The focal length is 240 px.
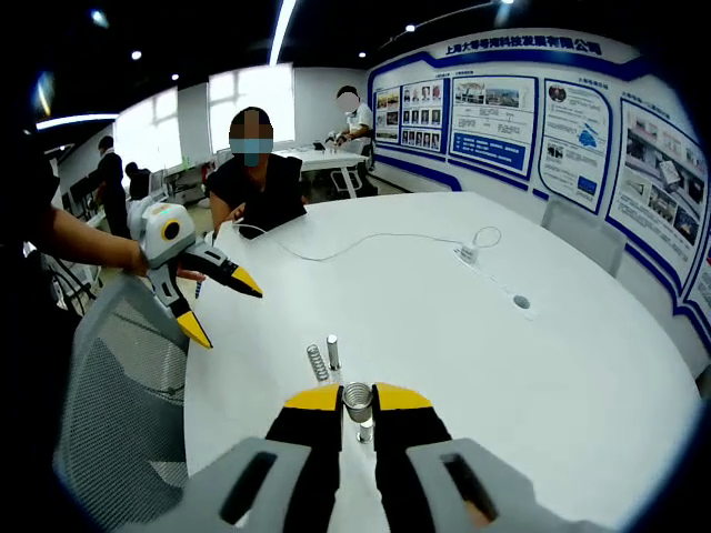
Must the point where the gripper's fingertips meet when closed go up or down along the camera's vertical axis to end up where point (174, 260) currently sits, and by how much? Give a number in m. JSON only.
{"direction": "up", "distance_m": 0.081}

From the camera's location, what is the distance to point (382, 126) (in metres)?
3.67

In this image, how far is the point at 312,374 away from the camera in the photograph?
0.905ft

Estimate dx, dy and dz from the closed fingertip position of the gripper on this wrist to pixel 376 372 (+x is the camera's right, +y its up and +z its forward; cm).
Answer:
(1.7, -6.2, 15.5)

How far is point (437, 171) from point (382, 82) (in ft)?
7.18

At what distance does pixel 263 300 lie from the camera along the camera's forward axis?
0.39 metres

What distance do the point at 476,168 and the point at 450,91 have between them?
1.05 metres

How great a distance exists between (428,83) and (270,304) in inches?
134.83

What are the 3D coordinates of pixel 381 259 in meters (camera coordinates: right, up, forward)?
(0.048, 0.035, 0.506)

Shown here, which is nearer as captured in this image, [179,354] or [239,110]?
[179,354]

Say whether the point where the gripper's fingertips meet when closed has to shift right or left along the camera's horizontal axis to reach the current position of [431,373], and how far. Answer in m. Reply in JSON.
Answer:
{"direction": "right", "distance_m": 0.089}

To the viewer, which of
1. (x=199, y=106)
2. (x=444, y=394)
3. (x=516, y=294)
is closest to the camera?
(x=444, y=394)

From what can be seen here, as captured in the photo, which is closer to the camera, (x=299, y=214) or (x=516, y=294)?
(x=516, y=294)

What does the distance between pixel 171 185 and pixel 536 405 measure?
5019 mm

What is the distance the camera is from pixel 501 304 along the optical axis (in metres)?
0.38

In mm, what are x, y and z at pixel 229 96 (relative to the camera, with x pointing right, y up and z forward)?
(-2402, 3316, 2859)

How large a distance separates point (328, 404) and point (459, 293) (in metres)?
0.39

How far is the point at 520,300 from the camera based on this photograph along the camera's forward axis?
1.273ft

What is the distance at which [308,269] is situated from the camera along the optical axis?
0.47 meters

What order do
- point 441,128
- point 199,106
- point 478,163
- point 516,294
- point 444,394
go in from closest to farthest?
point 444,394, point 516,294, point 478,163, point 441,128, point 199,106

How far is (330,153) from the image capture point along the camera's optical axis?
2.42 metres

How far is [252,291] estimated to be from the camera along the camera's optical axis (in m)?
0.27

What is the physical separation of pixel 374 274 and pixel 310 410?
38.8 centimetres

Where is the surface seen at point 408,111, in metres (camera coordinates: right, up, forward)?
(0.743, 2.508, 2.893)

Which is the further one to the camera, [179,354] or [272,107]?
[272,107]

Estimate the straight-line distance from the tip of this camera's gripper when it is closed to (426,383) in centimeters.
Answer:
17.6

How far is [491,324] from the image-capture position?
0.34m
